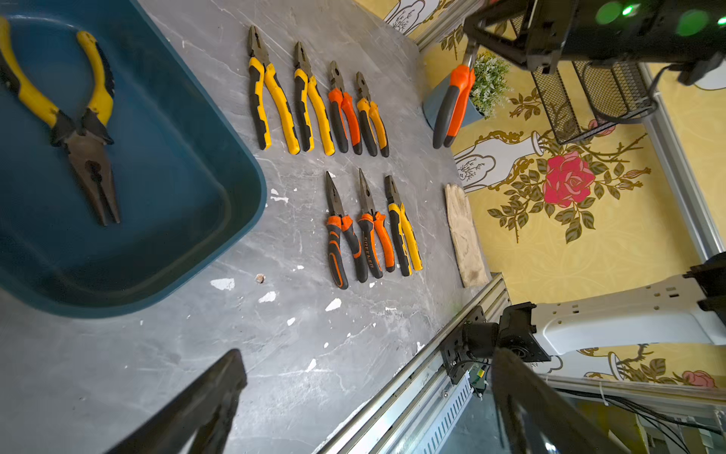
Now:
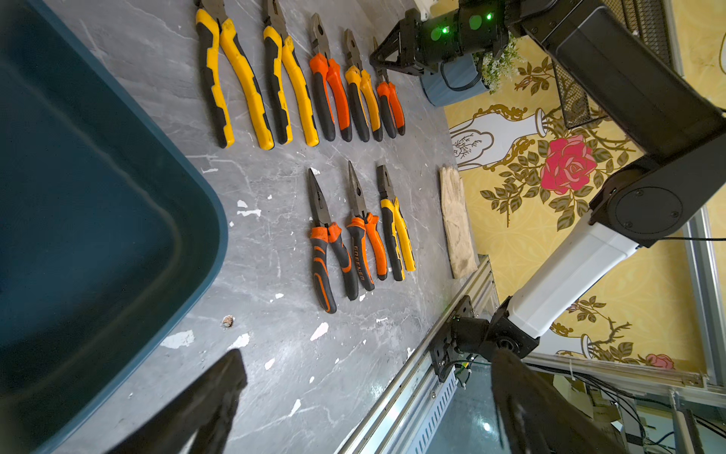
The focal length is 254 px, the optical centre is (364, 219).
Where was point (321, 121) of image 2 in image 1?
[337, 137]
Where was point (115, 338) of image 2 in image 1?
[184, 266]
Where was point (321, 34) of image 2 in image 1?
[337, 74]
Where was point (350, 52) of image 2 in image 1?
[360, 88]
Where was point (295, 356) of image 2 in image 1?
[312, 320]
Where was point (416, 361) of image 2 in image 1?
[426, 356]
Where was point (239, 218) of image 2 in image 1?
[272, 202]
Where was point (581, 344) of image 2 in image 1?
[609, 364]
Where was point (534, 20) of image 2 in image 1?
moved
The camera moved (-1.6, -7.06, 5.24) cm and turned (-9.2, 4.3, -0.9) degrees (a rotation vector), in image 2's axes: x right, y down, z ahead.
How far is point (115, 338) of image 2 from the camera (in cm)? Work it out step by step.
In image 1: (184, 266)
Lens distortion: small, but non-square pixels can throw off triangulation
Estimated depth ≈ 16.3 cm
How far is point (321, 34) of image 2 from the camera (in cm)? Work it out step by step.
In image 1: (337, 74)
Lens distortion: small, but non-square pixels can throw off triangulation
Estimated depth ≈ 35.1 cm
